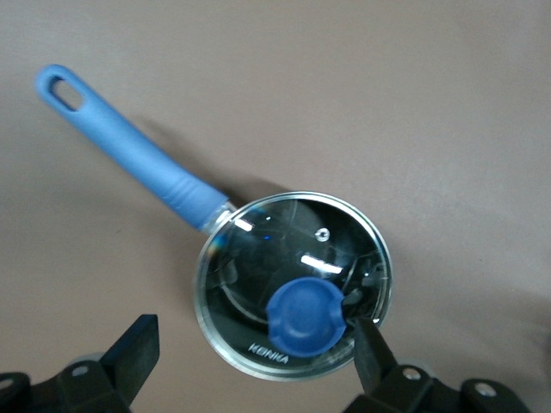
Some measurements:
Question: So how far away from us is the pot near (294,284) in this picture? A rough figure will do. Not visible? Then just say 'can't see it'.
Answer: 24cm

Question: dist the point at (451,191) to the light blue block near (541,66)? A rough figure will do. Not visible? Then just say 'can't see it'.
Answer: can't see it

